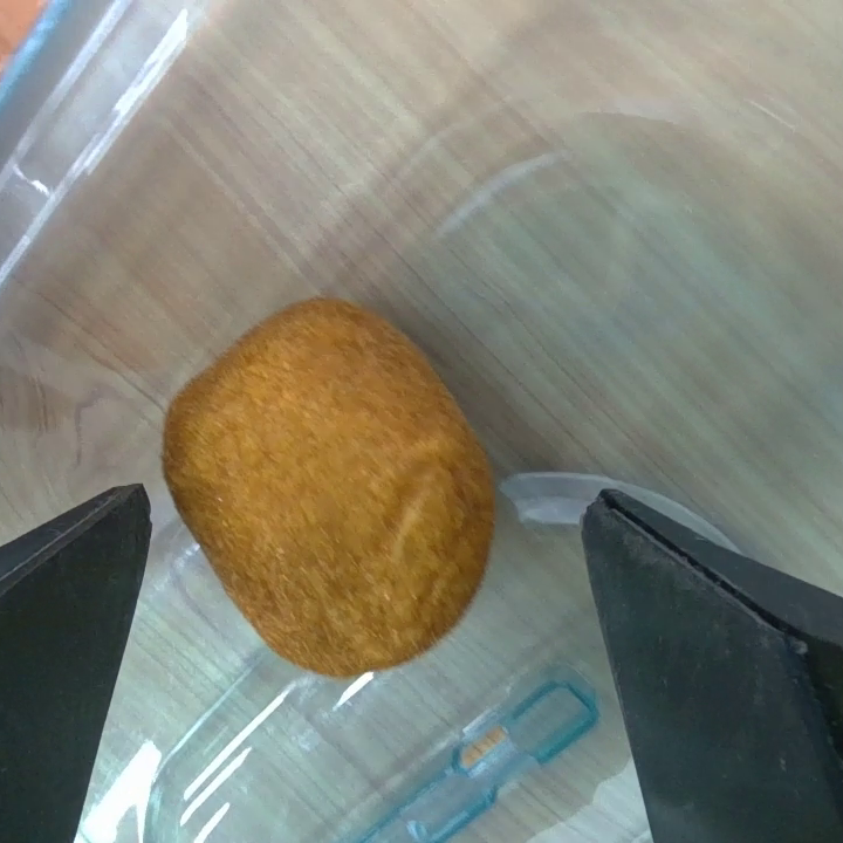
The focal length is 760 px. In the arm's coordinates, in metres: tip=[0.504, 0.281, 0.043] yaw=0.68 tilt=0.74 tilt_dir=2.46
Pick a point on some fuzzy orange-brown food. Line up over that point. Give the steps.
Fuzzy orange-brown food: pixel (328, 484)
Going straight down, the gripper lands at: (360, 505)
Error right in the picture ~ 0.000 m
Error up in the picture ~ 0.011 m
Picture right, in the arm's axes = (cos(yaw), sin(yaw)) = (cos(0.68), sin(0.68)) = (0.778, 0.629)
Picture up, in the arm's axes = (-sin(yaw), cos(yaw)) = (-0.629, 0.778)
Move = error right * picture right + error up * picture up = 0.000 * (0.778, 0.629) + 0.011 * (-0.629, 0.778) = (-0.007, 0.009) m
Target = tip + move = (0.504, 0.281) + (-0.007, 0.009) = (0.497, 0.290) m
Length of the move = sqrt((-0.007)**2 + 0.009**2) = 0.011 m
Lined up before moving (within 0.02 m)? 0.011 < 0.02, so yes
